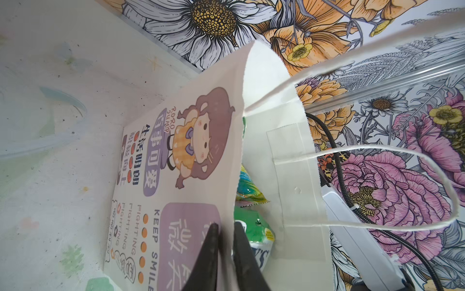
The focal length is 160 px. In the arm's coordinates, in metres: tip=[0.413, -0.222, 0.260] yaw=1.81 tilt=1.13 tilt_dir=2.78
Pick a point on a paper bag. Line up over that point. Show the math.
Paper bag: pixel (184, 147)
Going straight down, the gripper lands at: (188, 231)
Error right in the image ≈ -0.005 m
Error up in the image ≈ 0.058 m
Image right, in the arm's axes = (cos(yaw), sin(yaw)) = (cos(1.81), sin(1.81)) = (-0.237, 0.972)
Image up, in the arm's axes = (-sin(yaw), cos(yaw)) = (-0.972, -0.237)
Move = error right × image right + error up × image up = -0.005 × (-0.237, 0.972) + 0.058 × (-0.972, -0.237) = (-0.055, -0.019) m
Goal = tip + move = (0.413, -0.222) + (-0.055, -0.019) = (0.358, -0.241) m
Distance to move = √((-0.055)² + (-0.019)²) = 0.058 m
Lined up to begin with (within 0.02 m)? 0.058 ≥ 0.02, so no
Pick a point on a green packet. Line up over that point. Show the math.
Green packet: pixel (259, 232)
Going straight down, the gripper lands at: (188, 231)
Error right in the image ≈ 0.104 m
Error up in the image ≈ -0.010 m
Image right, in the arm's axes = (cos(yaw), sin(yaw)) = (cos(1.81), sin(1.81)) = (-0.237, 0.972)
Image up, in the arm's axes = (-sin(yaw), cos(yaw)) = (-0.972, -0.237)
Move = error right × image right + error up × image up = 0.104 × (-0.237, 0.972) + (-0.010) × (-0.972, -0.237) = (-0.015, 0.103) m
Goal = tip + move = (0.413, -0.222) + (-0.015, 0.103) = (0.398, -0.119) m
Distance to move = √((-0.015)² + 0.103²) = 0.104 m
Lined up to begin with (within 0.02 m)? 0.104 ≥ 0.02, so no
